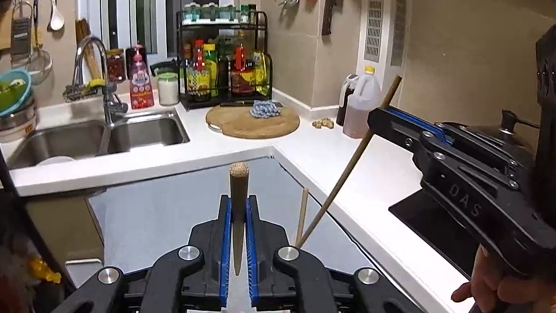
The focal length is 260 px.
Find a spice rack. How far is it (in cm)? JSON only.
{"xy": [204, 29], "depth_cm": 109.4}
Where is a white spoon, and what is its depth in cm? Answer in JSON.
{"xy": [57, 22], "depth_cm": 83.6}
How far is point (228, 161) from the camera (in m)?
0.764
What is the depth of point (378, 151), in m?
0.757
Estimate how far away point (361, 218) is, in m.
0.487
